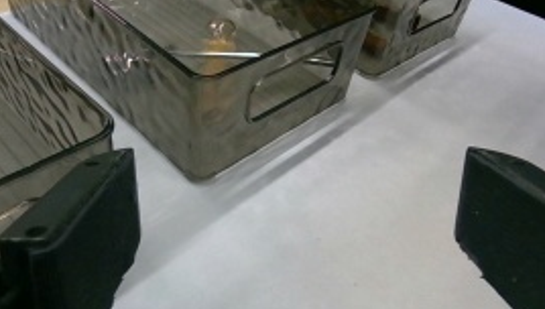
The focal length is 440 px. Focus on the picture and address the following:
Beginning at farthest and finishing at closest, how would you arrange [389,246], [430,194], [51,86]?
[430,194] > [389,246] > [51,86]

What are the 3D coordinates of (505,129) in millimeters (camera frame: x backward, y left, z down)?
(-343, -180, -20)

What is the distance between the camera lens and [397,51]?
365 mm

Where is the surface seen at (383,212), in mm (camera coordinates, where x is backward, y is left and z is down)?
(-264, -65, 34)

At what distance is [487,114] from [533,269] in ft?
1.015

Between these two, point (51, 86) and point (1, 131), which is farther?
point (1, 131)

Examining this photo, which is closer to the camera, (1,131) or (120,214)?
(120,214)

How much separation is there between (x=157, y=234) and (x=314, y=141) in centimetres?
12.4

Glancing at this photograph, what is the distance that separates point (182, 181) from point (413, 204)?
14.1 cm

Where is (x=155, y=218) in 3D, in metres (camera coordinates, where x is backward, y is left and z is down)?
(-0.237, 0.063, 0.034)

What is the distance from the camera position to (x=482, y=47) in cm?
43.4

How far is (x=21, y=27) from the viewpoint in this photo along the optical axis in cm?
35.0

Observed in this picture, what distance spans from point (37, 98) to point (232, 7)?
211 millimetres

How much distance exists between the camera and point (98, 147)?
171 millimetres

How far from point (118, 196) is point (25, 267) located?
2.6 cm

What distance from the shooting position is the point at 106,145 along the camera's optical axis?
0.577 ft

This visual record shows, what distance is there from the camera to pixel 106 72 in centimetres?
27.5

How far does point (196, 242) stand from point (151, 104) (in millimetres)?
83

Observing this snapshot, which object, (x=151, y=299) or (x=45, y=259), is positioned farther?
(x=151, y=299)

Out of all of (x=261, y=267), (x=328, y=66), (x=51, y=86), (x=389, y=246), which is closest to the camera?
(x=51, y=86)

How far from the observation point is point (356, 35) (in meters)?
0.289

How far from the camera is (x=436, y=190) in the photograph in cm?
28.3

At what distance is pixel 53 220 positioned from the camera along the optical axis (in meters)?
0.068
